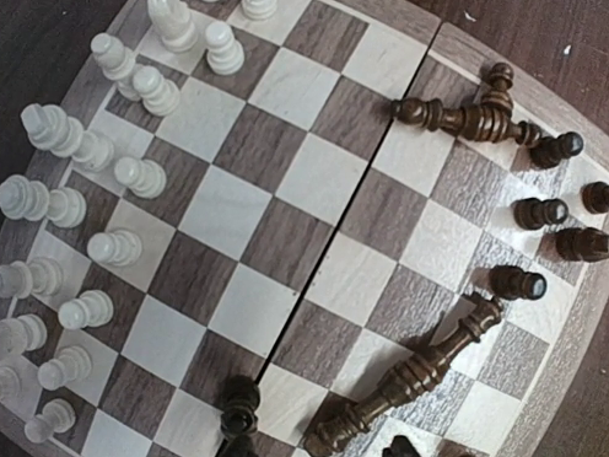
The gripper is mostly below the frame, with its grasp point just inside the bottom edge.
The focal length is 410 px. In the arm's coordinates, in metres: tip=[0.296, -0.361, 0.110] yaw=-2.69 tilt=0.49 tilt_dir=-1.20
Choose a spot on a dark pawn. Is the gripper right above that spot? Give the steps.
Dark pawn: at (549, 151)
Where the gripper would land: (313, 378)
Gap right in the image ≈ 0.105 m
Gap up in the image ≈ 0.097 m
Image right, in the arm's axes = (cos(yaw), sin(yaw)) = (cos(-2.69), sin(-2.69)) = (-0.900, -0.436)
Image up, in the arm's axes = (-sin(yaw), cos(yaw)) = (0.436, -0.900)
Move = gap right × image right + gap up × image up = 0.105 × (-0.900, -0.436) + 0.097 × (0.436, -0.900) = (-0.052, -0.133) m
New position = tip + move = (0.296, -0.361) + (-0.052, -0.133) = (0.244, -0.494) m
Distance to move = √((-0.052)² + (-0.133)²) = 0.143 m
Lined up (within 0.02 m)? 0.143 ≥ 0.02, so no
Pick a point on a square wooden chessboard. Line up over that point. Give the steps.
Square wooden chessboard: at (318, 231)
Where the gripper would land: (313, 378)
Gap right in the image ≈ 0.002 m
Gap up in the image ≈ 0.060 m
Image right, in the arm's axes = (cos(yaw), sin(yaw)) = (cos(-2.69), sin(-2.69)) = (-0.900, -0.436)
Image up, in the arm's axes = (-sin(yaw), cos(yaw)) = (0.436, -0.900)
Move = gap right × image right + gap up × image up = 0.002 × (-0.900, -0.436) + 0.060 × (0.436, -0.900) = (0.024, -0.055) m
New position = tip + move = (0.296, -0.361) + (0.024, -0.055) = (0.320, -0.416) m
Distance to move = √(0.024² + (-0.055)²) = 0.060 m
Lined up to begin with (within 0.02 m)? 0.060 ≥ 0.02, so no
